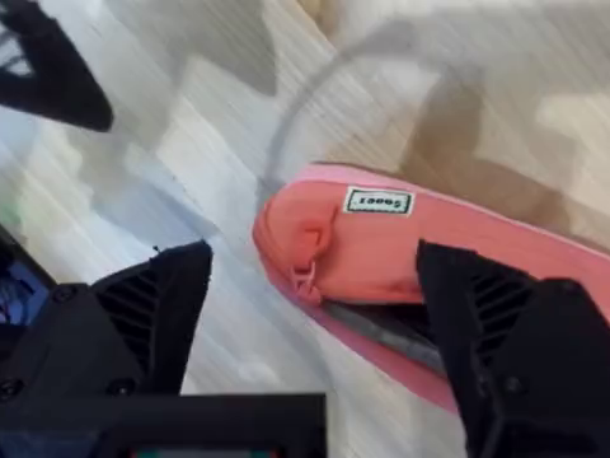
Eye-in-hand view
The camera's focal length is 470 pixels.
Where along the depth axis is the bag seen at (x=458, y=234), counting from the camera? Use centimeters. 21.7 centimeters
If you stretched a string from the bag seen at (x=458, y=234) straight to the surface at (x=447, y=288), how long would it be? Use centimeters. 9.7 centimeters
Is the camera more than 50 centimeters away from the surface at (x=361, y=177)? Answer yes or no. no
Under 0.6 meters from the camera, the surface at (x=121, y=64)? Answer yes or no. yes
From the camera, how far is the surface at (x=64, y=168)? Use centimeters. 34.0 centimeters
